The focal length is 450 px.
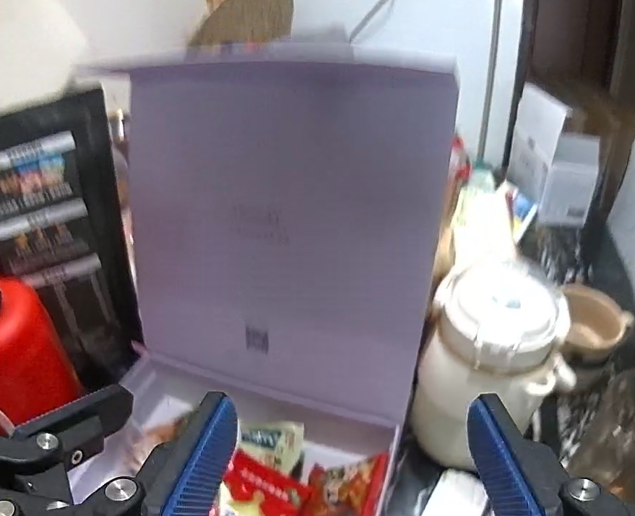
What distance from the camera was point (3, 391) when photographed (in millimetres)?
242

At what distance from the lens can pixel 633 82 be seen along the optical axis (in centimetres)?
256.7

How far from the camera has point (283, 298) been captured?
291mm

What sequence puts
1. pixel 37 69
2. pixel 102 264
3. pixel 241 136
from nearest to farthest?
pixel 241 136 → pixel 102 264 → pixel 37 69

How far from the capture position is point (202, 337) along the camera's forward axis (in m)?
0.328

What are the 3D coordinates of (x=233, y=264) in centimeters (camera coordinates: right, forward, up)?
(-5.6, 29.5, -0.4)

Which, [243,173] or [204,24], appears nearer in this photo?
[243,173]

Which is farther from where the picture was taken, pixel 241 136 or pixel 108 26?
pixel 108 26

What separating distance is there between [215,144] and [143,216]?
0.085 metres

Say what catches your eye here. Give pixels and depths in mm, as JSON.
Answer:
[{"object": "white jar", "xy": [485, 367], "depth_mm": 254}]

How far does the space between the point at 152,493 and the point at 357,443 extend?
10.45 inches

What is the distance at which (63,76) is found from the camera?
451mm

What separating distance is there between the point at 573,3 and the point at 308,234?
12.375 ft

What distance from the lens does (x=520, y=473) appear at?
0.082 m

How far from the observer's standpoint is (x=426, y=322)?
30.5cm

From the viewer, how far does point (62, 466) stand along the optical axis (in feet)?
0.317

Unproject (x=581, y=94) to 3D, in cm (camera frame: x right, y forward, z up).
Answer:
(72.6, 102.4, 47.1)

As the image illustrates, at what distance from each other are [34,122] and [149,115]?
10.8 centimetres
